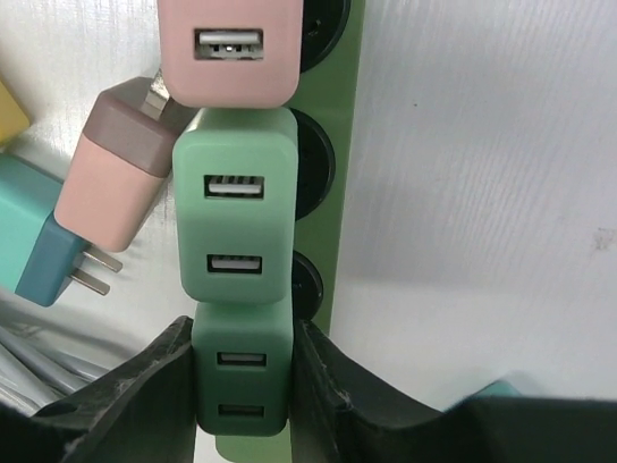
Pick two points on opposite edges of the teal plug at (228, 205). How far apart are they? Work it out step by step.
Actual size ≈ 2.5 cm
Endpoints: (176, 205), (295, 205)
Size in pixels = 295 − 176 = 119 px
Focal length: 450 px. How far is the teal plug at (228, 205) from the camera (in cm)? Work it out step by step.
Depth = focal length × actual size ÷ size in pixels = 450 × 2.5 ÷ 119 = 9.5 cm
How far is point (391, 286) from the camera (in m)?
0.187
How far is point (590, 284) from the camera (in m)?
0.183
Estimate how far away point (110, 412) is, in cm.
6.6
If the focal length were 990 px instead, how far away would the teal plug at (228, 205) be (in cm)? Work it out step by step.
Depth = focal length × actual size ÷ size in pixels = 990 × 2.5 ÷ 119 = 20.8 cm
